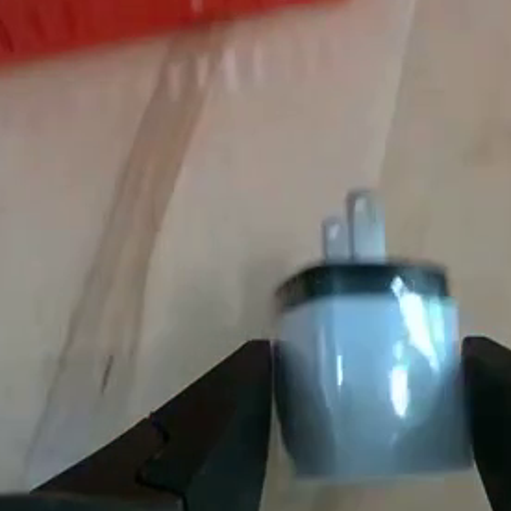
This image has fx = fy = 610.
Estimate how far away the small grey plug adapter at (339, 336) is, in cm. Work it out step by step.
Physical size ≈ 3.3 cm
Opposite edges: (276, 343), (456, 325)
Size in pixels = √((456 - 276)² + (343 - 325)²) = 181 px
Depth = focal length · physical size / size in pixels = 610 · 3.3 / 181 = 11.1 cm
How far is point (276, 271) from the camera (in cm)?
13.1
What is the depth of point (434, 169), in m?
0.153
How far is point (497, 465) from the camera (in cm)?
9.0
